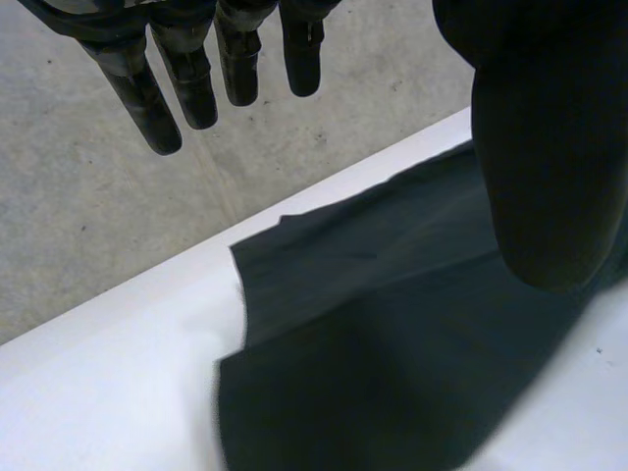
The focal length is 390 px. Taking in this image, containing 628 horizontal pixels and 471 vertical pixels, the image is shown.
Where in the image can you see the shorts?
[393,323]

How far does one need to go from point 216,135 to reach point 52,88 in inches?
8.96

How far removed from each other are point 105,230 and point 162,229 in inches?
3.19

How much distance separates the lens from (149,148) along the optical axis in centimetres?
58.8

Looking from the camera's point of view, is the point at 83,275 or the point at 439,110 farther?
the point at 439,110

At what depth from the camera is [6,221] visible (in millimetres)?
519

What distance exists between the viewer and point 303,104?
2.268 feet

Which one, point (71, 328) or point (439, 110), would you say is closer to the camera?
point (71, 328)

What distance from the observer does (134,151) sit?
57.8 cm

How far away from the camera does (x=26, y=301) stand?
0.544 m

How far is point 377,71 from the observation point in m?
0.753

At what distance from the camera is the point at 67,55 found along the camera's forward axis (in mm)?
520

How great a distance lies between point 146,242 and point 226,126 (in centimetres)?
22.8

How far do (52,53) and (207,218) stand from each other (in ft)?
1.004

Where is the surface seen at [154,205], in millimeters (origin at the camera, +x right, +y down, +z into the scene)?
(-252, -52, 604)

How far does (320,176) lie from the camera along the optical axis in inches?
28.78

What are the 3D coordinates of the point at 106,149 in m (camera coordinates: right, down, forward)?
(-0.305, -0.131, 0.560)
